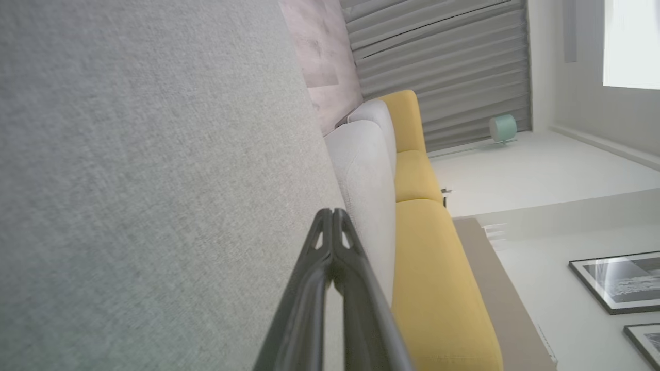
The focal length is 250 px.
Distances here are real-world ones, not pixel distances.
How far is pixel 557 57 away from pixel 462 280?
338.1 centimetres

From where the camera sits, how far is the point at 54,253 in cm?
8.3

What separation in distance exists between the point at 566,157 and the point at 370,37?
8.401 ft

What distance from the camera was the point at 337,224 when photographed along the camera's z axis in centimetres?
9.2

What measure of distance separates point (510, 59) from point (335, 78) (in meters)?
2.377

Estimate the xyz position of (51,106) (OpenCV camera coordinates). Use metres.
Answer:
(-0.104, -0.034, 0.088)

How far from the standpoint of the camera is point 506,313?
1.093 meters

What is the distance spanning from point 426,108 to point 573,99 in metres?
1.578

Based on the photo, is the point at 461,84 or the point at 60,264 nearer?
the point at 60,264

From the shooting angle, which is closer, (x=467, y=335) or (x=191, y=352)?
(x=191, y=352)

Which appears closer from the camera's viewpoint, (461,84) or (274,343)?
(274,343)

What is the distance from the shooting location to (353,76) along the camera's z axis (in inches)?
120.44

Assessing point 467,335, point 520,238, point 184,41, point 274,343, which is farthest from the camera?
point 520,238

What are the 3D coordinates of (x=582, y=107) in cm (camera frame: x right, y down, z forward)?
(269.9, -94.8, 254.9)

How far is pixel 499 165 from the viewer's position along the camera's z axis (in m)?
2.543

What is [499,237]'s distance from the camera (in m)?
1.823

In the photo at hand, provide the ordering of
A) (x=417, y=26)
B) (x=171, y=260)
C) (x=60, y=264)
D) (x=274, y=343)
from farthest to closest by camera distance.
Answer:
(x=417, y=26) > (x=171, y=260) > (x=60, y=264) > (x=274, y=343)

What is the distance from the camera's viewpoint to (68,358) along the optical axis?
0.082m

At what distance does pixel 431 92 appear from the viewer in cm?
329.6

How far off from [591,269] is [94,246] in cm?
216.0

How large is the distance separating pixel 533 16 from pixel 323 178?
3.863 meters

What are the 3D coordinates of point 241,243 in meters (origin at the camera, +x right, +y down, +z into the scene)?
(-0.058, 0.031, 0.165)

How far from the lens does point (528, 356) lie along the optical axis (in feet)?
2.974
